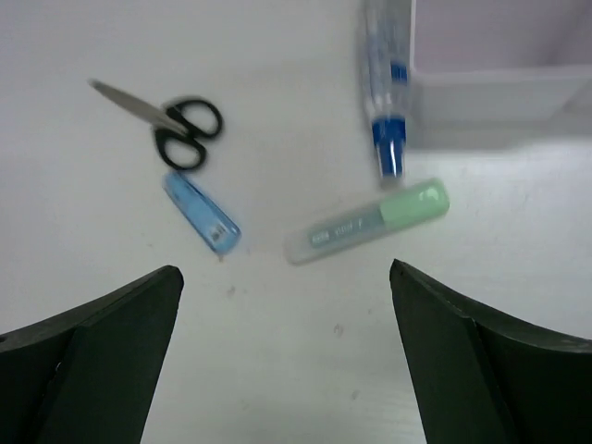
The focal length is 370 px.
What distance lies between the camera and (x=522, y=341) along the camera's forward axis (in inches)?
2.74

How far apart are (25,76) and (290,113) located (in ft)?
0.996

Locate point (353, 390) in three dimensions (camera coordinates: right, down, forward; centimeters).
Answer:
(3.9, 11.7, 25.7)

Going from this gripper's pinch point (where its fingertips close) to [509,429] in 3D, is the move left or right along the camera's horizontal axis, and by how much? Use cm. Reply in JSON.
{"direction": "right", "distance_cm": 4.5}

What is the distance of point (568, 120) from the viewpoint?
0.238 m

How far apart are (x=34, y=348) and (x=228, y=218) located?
224mm

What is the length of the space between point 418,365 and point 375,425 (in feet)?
0.538

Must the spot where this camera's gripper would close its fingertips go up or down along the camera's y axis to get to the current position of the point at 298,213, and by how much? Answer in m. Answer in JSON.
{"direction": "up", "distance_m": 0.028}

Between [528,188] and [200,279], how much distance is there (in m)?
0.250

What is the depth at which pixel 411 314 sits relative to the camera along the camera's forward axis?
0.405ft

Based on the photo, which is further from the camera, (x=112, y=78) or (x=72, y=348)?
(x=112, y=78)

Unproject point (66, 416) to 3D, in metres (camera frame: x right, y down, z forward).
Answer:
(-0.049, 0.041, 0.076)

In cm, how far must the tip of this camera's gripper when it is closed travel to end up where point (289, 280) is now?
13.2

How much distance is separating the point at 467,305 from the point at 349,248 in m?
0.173

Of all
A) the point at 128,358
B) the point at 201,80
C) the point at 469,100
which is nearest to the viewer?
the point at 128,358

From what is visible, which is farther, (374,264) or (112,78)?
(112,78)

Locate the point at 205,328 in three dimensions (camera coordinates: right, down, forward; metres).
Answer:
(-0.074, 0.084, 0.293)

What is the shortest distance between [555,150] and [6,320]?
0.487 m

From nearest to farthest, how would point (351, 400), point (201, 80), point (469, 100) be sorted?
point (469, 100), point (351, 400), point (201, 80)

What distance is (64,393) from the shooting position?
0.076 meters

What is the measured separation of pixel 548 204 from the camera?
0.236m

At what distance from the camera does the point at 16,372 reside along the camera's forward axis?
6.3 centimetres

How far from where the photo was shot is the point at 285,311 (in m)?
0.277

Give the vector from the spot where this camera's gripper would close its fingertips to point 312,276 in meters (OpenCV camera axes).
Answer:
(0.016, 0.019, 0.125)

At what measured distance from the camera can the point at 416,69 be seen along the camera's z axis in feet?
0.650

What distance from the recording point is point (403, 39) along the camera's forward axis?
0.821ft

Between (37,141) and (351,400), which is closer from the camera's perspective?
(351,400)
